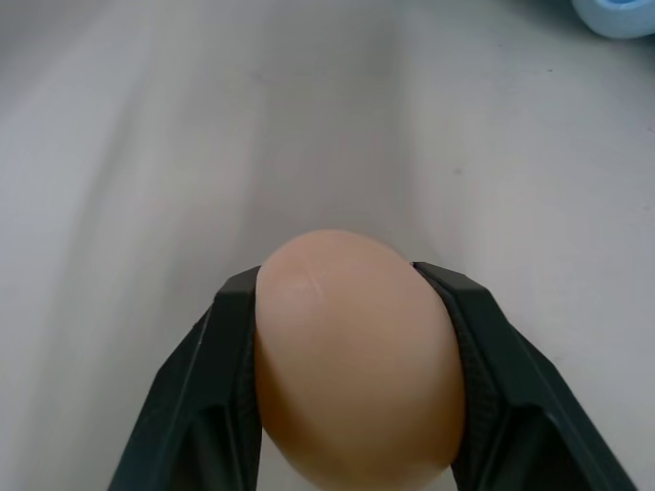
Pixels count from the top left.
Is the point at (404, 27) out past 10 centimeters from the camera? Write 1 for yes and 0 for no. 1
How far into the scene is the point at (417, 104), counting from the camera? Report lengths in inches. I'd estimate 5.8 inches.
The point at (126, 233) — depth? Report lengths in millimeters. 130 millimeters, roughly.
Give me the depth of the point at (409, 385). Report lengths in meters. Somewhere near 0.063 meters.
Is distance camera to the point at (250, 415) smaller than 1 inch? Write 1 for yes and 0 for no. 0
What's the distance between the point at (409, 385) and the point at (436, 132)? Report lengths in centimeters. They're about 10.2 centimeters apart.
